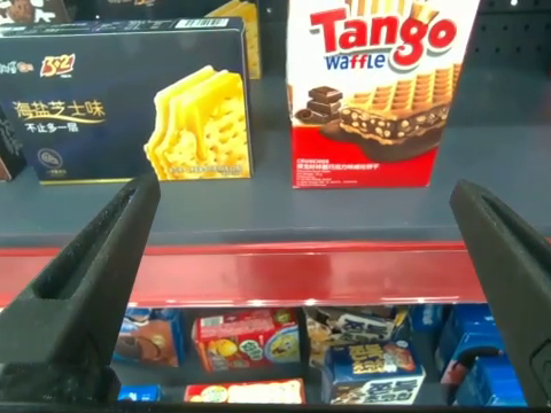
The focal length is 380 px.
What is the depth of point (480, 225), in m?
0.109
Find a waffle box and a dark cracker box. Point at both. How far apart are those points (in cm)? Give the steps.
Waffle box: pixel (379, 86), depth ≈ 22.3 cm
Dark cracker box: pixel (115, 103), depth ≈ 24.5 cm
Gap across the image ≈ 16.4 cm
Depth gap = 24.5 − 22.3 = 2.2 cm
Distance = √(gap across the image² + depth gap²) = √(16.4² + 2.2²) = 16.5 cm
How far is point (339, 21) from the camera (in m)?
0.199
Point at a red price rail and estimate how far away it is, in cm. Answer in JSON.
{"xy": [287, 264], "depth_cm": 23.0}
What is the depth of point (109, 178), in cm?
28.2
